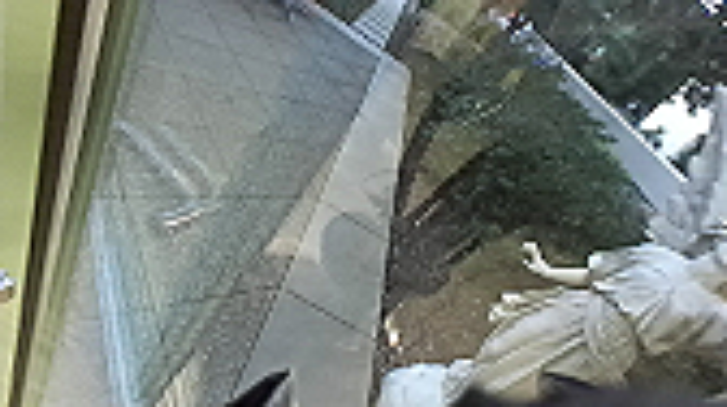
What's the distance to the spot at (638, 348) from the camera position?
Around 939 millimetres.
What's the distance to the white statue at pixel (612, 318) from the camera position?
Around 928 millimetres.
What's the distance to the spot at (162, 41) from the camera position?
Around 380 millimetres.
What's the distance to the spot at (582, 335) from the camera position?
Around 959 millimetres.
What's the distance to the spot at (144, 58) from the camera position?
Around 387 millimetres.
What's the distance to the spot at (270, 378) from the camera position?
Around 114 millimetres.
